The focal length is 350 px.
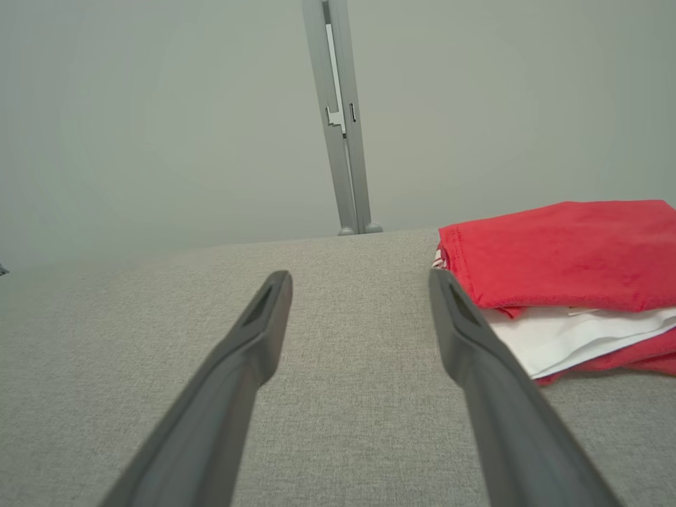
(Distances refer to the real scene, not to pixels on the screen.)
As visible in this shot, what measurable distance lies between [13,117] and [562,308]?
3.390 ft

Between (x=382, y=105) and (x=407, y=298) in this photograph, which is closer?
(x=407, y=298)

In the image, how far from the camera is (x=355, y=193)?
74.0cm

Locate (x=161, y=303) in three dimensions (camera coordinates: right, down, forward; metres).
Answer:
(-0.190, 0.054, 0.377)

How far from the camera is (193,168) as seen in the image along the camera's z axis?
744mm

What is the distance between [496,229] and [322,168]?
0.483 metres

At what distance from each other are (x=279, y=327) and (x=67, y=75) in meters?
0.865

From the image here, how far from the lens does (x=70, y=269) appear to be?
52.0cm

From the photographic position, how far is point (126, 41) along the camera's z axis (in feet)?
2.084

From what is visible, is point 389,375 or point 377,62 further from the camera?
point 377,62

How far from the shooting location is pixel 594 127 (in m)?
0.621

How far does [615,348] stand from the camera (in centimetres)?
21.2

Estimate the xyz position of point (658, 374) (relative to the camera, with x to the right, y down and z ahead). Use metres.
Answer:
(0.211, 0.080, 0.215)

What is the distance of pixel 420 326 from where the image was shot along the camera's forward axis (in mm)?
284

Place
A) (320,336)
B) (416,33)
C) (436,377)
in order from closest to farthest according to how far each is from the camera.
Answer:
(436,377), (320,336), (416,33)

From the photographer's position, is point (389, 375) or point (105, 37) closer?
point (389, 375)

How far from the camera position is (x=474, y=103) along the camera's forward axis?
2.061 feet

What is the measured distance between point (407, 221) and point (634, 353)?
564 millimetres

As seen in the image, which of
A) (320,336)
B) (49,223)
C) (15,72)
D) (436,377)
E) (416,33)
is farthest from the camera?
(49,223)

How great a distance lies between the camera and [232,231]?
0.808m

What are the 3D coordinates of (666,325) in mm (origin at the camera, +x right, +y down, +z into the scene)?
(214, 47, 213)

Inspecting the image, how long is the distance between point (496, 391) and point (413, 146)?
66.5 centimetres

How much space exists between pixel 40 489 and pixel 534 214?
417 mm
